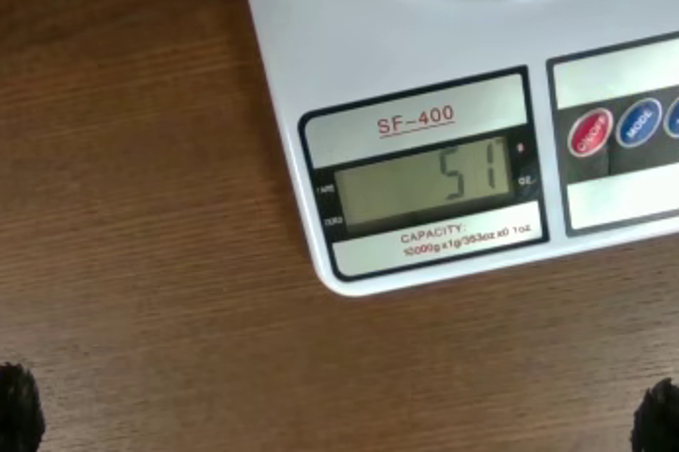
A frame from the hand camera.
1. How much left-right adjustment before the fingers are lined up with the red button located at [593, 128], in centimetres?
Roughly 7.3 cm right.
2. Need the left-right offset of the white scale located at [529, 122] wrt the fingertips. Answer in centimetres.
Just about 5.4 cm right.
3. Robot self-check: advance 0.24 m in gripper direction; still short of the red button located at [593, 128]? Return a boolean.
false
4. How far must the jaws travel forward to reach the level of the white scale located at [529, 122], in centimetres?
10.7 cm in the pointing direction.
